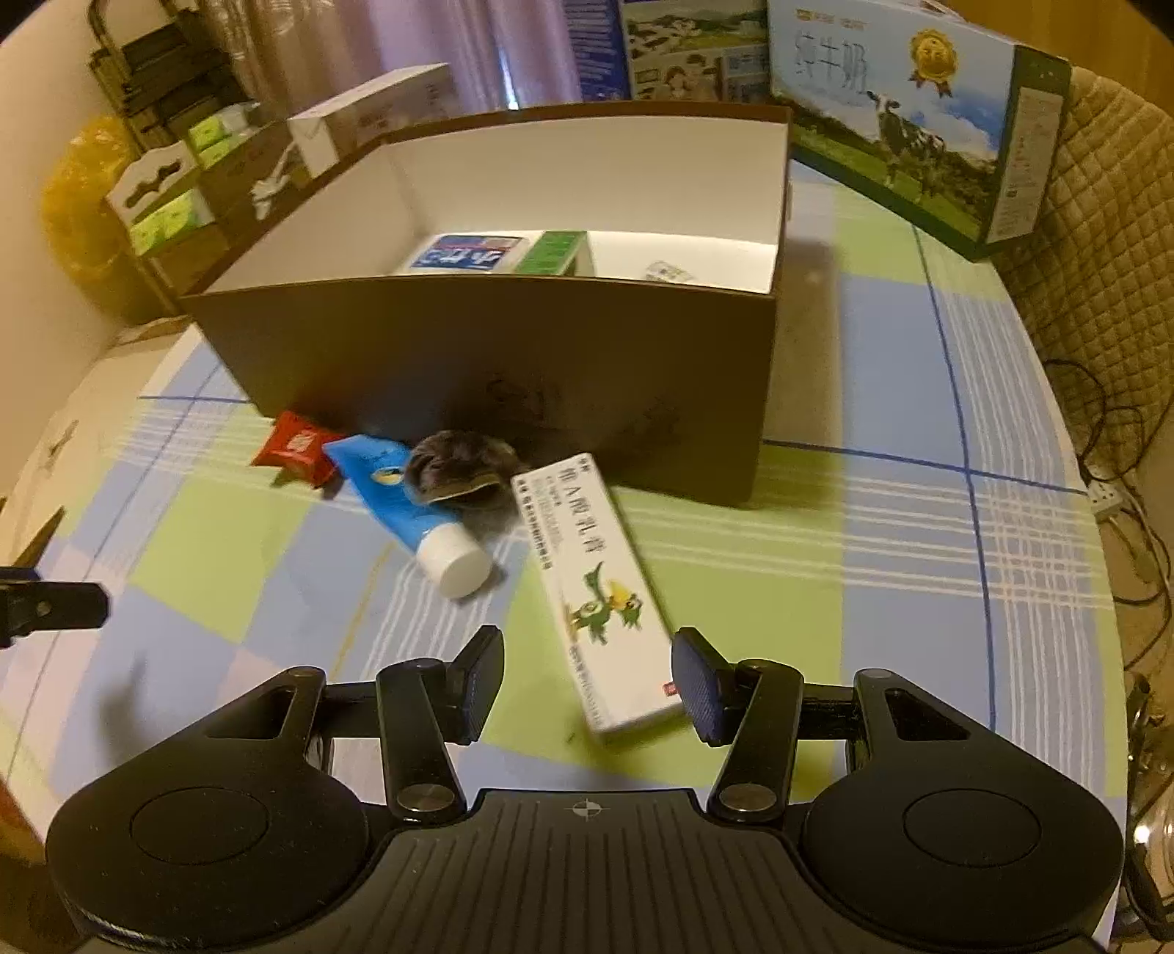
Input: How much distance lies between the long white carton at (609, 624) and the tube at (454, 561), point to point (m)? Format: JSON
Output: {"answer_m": 0.074}
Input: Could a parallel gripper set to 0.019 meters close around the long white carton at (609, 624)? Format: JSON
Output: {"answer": false}
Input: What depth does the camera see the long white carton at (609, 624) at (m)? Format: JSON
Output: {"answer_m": 0.207}
